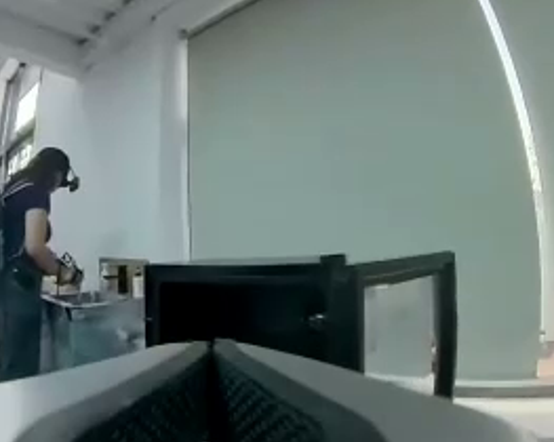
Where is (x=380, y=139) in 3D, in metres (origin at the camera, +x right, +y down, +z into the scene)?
(0.453, -0.342, 1.339)

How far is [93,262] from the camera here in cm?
208.3

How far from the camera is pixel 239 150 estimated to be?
67.46 inches

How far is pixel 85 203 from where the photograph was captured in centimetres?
217.5

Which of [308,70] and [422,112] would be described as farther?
[308,70]

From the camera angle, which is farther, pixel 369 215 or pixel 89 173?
pixel 89 173

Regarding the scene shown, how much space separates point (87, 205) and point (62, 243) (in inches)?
21.76

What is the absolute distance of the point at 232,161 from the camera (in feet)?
5.697

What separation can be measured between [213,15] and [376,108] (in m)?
1.266

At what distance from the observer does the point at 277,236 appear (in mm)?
1594

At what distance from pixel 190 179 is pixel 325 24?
1.187 metres

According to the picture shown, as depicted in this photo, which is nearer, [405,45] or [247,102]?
[405,45]

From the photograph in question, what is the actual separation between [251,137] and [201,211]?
541 millimetres

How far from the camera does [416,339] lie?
603 millimetres

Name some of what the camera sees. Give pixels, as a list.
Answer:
- fridge (239, 308)

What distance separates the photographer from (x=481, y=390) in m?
1.101

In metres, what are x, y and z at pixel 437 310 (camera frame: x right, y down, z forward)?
(0.343, 0.192, 0.655)

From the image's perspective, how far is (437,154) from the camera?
1224 mm
